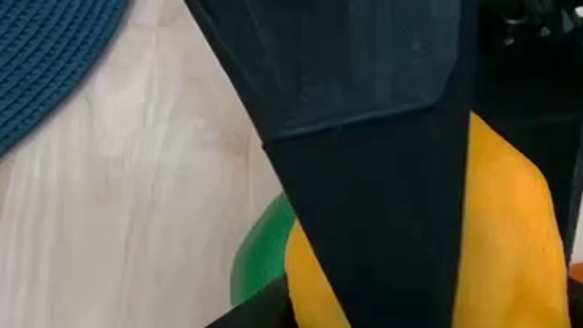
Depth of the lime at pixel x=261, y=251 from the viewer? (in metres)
0.170

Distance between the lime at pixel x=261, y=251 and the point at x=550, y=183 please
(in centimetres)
9.2

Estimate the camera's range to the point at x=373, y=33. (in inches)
2.6

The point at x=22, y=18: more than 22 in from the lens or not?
No

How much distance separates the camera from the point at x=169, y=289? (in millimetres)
207

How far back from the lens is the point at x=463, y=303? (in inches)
2.9

